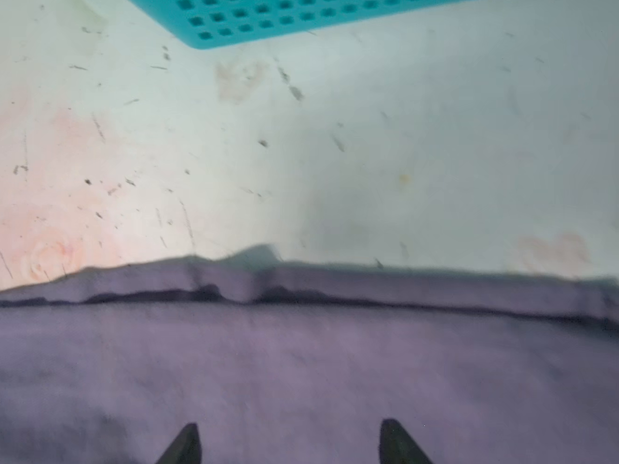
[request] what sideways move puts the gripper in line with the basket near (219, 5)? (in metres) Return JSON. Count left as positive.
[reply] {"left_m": 0.028}
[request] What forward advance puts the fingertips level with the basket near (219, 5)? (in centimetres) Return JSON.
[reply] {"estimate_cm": 11.3}
